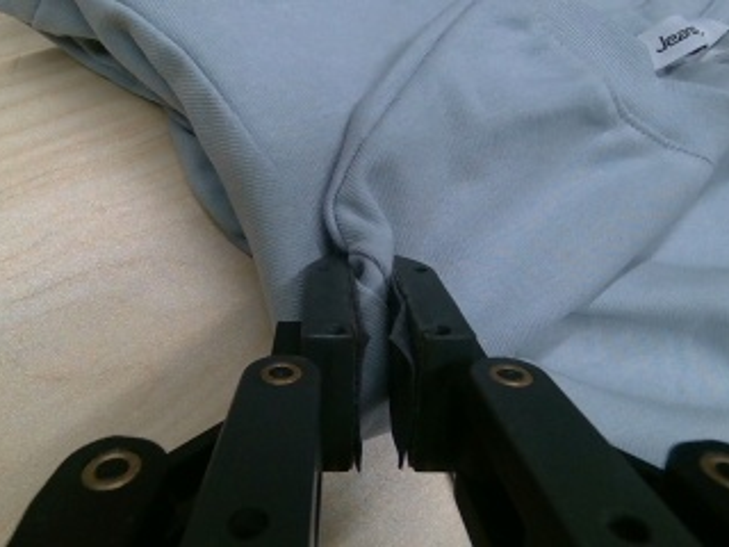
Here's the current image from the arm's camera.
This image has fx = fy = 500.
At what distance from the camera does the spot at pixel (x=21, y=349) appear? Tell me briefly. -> Approximately 9.4cm.
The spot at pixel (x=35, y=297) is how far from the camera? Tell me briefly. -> About 9.8cm.
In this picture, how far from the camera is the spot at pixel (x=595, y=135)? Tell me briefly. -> About 15.1cm.
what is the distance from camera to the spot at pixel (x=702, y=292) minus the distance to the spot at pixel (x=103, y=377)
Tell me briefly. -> by 4.7cm
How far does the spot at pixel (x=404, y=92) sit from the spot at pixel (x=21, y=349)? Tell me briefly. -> About 10.4cm.
